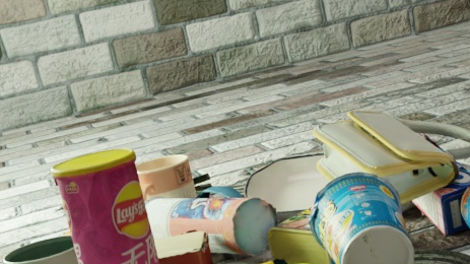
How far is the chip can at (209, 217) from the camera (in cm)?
115.2
